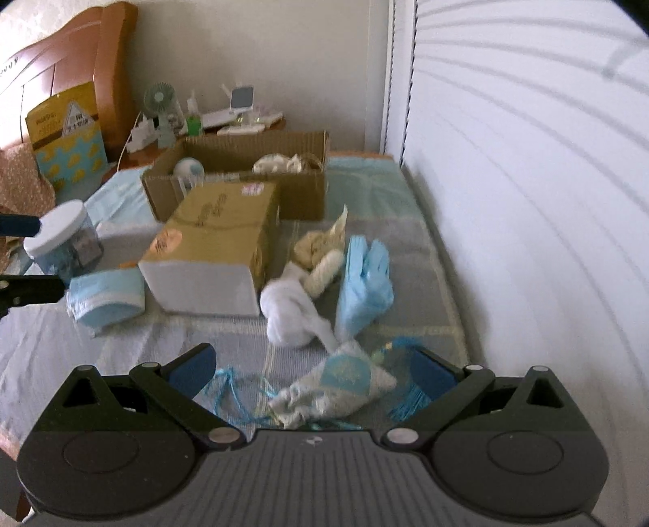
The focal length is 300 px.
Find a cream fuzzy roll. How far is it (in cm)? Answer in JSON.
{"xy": [324, 268], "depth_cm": 22.6}
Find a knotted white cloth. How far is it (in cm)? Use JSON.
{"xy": [289, 312], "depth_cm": 20.4}
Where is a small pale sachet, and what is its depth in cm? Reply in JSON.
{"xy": [336, 385], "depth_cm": 17.1}
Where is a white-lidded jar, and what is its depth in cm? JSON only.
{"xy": [60, 239], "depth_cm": 24.1}
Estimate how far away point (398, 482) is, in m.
0.041
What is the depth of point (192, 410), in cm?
6.4
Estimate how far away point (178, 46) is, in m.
0.727
